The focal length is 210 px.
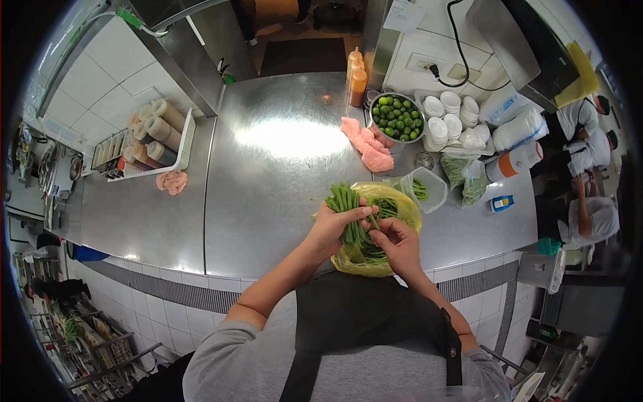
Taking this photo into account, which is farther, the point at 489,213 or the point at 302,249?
the point at 489,213

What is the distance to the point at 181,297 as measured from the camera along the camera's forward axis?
4.792ft

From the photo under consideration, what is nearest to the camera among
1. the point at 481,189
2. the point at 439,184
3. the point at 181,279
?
the point at 439,184

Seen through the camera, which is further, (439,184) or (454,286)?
(454,286)

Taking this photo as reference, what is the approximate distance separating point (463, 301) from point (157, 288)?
296.5cm

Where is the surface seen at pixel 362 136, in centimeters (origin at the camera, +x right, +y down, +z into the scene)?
(12.2, -19.7, 59.7)

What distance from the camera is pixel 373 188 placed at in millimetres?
436

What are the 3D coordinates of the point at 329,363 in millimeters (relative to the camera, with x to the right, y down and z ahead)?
(8, 177, 174)

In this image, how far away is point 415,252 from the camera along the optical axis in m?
0.34

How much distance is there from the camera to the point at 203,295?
1461 millimetres

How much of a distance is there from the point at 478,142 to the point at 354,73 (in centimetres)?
48.5

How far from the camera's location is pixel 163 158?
528 mm

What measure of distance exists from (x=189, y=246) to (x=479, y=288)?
2.36 metres

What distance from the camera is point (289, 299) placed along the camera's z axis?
281 mm

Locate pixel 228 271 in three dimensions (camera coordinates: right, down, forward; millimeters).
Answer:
(-299, 222, 586)

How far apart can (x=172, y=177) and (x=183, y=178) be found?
46mm

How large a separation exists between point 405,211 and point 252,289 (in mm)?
392

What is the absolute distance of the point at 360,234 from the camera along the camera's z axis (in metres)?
0.38

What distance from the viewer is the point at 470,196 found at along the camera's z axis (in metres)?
0.55

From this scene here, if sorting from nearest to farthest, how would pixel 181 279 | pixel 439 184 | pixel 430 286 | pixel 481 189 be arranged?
pixel 430 286, pixel 439 184, pixel 481 189, pixel 181 279

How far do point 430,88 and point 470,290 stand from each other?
193.3 cm

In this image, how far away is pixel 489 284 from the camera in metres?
1.45

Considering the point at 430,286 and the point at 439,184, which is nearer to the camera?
the point at 430,286
